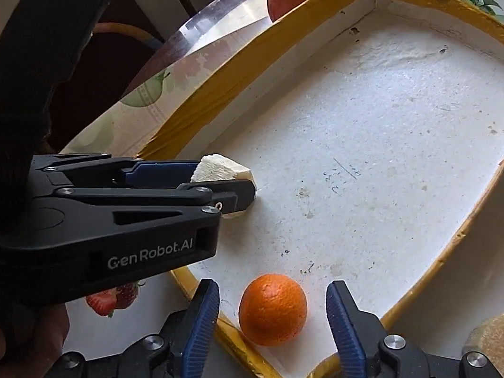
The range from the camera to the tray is 19.0 centimeters.
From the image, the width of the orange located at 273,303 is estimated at 3.3 centimeters.
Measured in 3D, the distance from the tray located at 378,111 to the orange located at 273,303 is 15.0 centimeters.
